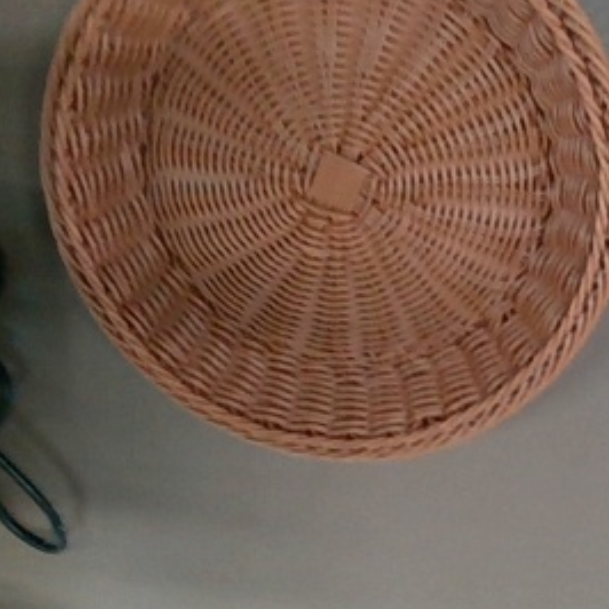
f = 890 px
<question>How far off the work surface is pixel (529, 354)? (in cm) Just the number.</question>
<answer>5.2</answer>
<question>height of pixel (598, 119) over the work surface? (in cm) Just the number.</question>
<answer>5.7</answer>
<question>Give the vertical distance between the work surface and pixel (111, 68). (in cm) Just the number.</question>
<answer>3.7</answer>
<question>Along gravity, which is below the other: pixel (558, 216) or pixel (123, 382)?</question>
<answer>pixel (123, 382)</answer>
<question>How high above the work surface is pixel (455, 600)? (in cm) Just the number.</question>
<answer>0.0</answer>
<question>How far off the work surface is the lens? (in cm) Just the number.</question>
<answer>47.8</answer>
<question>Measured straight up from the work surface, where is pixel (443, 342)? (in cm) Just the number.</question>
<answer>1.9</answer>
